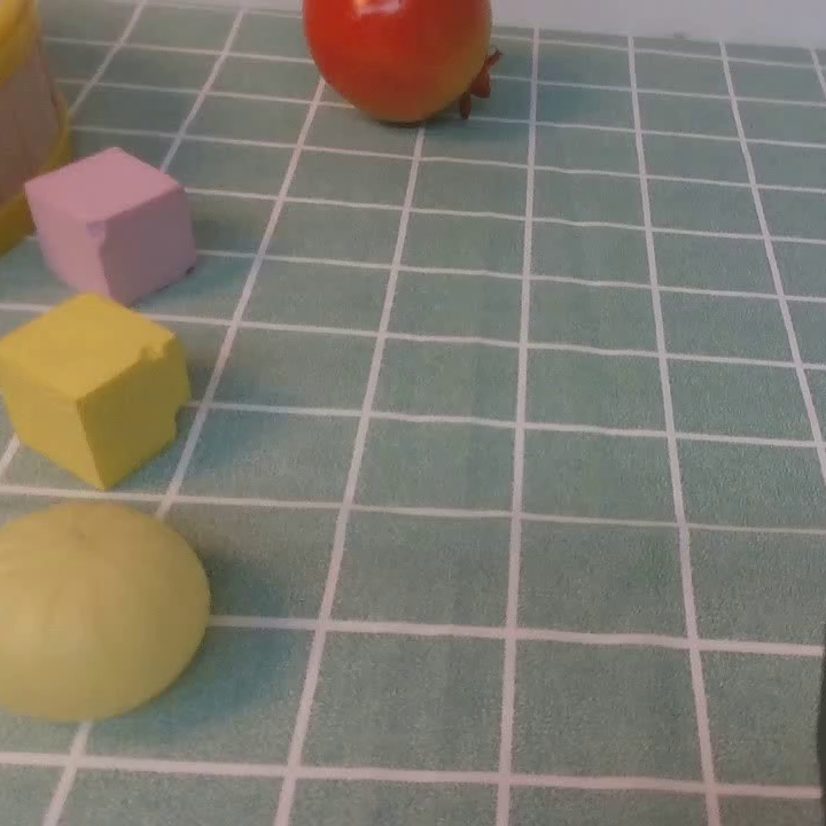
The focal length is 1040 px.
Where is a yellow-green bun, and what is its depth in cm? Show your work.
Location: (76, 610)
Endpoints: (76, 503), (76, 722)
Size in pixels = 722 − 503 = 219 px
Real size ≈ 4.9 cm
Distance from the camera = focal length × real size ÷ size in pixels = 1040 × 4.9 ÷ 219 = 23.3 cm
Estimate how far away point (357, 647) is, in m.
0.264
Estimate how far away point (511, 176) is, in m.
0.436
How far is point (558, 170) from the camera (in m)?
0.444
